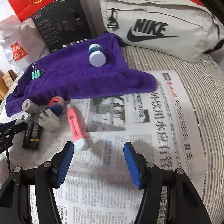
required jaw opening for the pink highlighter at 76,127: 0.018 metres
